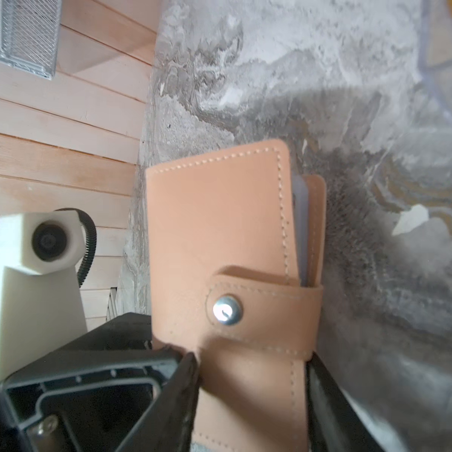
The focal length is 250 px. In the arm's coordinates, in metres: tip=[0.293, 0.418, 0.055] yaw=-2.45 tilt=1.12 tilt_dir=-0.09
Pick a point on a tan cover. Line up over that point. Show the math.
Tan cover: at (221, 236)
Going straight down, the gripper lands at: (245, 365)
Gap right in the image ≈ 0.009 m, ignoring height (the point only appears left of the landing spot because of the viewpoint)
Gap up in the image ≈ 0.043 m
Image right, in the arm's axes = (cos(yaw), sin(yaw)) = (cos(-2.45), sin(-2.45)) = (-0.770, -0.638)
Image up, in the arm's axes = (-sin(yaw), cos(yaw)) = (0.638, -0.770)
Move = gap right × image right + gap up × image up = 0.009 × (-0.770, -0.638) + 0.043 × (0.638, -0.770) = (0.021, -0.039) m
Target = tip + move = (0.293, 0.418) + (0.021, -0.039) = (0.314, 0.379) m
Distance to move = √(0.021² + (-0.039)²) = 0.044 m
Lined up before moving (within 0.02 m)? 0.044 ≥ 0.02, so no
